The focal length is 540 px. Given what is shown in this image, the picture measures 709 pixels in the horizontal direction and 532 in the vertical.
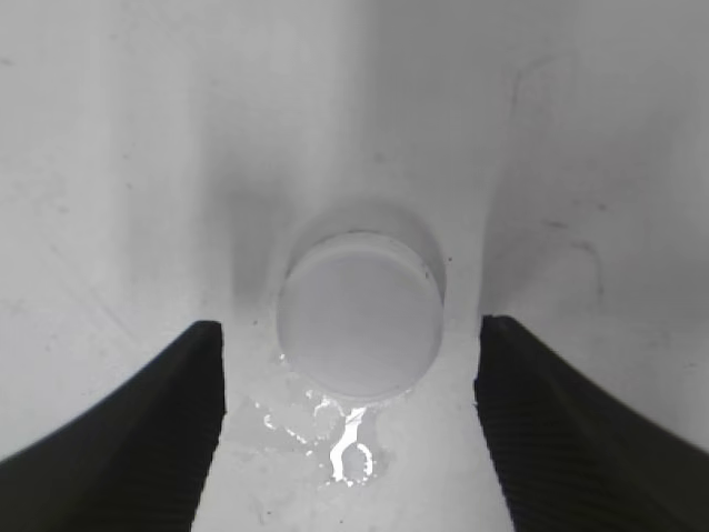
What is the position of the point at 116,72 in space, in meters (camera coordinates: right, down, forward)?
(-0.055, -0.045, 0.126)

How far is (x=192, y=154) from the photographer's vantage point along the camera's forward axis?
5.13 inches

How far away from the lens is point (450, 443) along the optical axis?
0.481 ft

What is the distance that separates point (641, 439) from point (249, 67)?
0.104 m

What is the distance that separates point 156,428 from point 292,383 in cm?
6.3

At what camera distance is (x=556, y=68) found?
0.116m

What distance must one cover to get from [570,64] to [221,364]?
99 mm

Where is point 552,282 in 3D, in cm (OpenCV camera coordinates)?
(4.8, 0.4, 13.1)

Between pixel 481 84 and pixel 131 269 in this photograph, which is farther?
pixel 131 269

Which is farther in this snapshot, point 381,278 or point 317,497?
point 317,497

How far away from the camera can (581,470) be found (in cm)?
7.4

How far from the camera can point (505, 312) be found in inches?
5.33

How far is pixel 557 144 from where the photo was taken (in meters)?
0.121

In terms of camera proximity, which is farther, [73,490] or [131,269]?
[131,269]

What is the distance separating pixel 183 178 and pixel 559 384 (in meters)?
0.095

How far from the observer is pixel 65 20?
123 mm

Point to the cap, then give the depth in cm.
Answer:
[358,320], 12.9 cm

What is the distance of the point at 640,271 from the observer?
128mm
